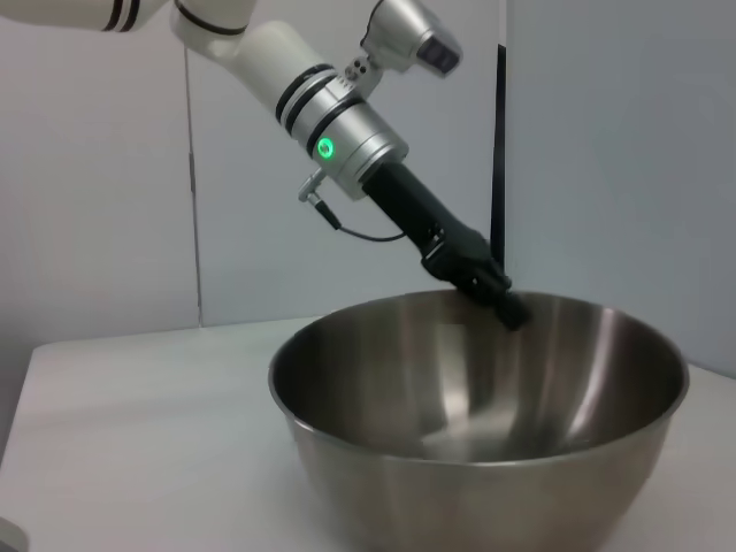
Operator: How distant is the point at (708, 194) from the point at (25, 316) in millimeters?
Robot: 717 mm
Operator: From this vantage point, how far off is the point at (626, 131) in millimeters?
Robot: 748 mm
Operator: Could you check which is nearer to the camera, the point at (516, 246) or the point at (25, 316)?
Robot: The point at (25, 316)
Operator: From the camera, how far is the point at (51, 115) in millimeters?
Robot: 743 mm
